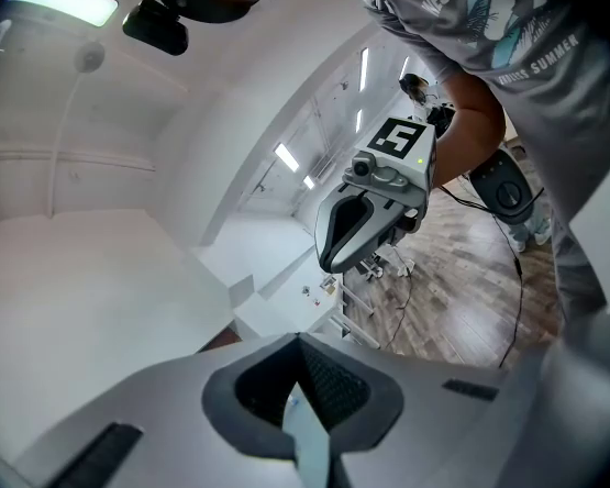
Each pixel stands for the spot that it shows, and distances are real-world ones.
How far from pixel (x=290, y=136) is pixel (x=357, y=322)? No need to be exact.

Approximately 13 feet.

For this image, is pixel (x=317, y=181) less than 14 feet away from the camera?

Nope.

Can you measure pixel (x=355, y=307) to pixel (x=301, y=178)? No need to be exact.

Approximately 13 feet.

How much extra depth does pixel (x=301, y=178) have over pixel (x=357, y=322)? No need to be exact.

Approximately 9 feet.

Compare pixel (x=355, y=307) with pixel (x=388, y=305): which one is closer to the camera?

Pixel (x=388, y=305).

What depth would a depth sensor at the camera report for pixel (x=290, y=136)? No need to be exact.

Approximately 11 feet.

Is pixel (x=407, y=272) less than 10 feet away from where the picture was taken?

Yep.

